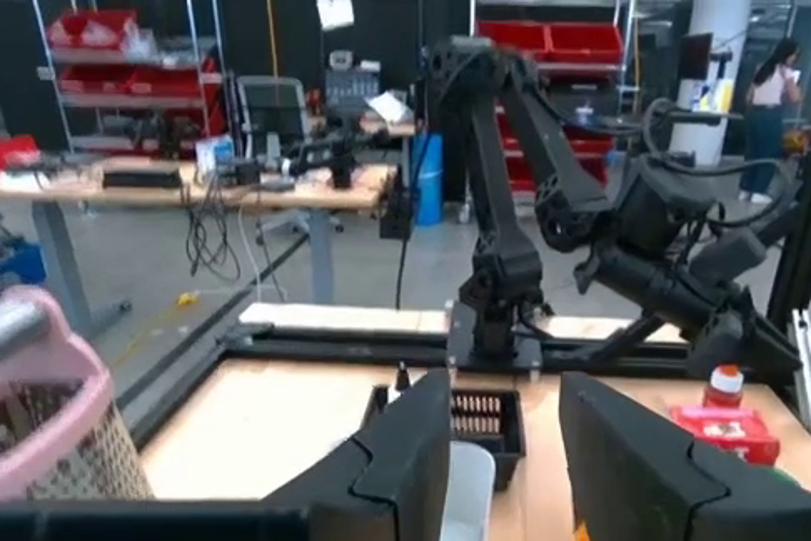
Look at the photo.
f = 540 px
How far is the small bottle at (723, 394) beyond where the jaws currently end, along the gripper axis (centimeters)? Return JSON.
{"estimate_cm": 30.6}
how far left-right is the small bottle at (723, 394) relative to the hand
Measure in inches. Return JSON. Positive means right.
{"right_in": 8.4}
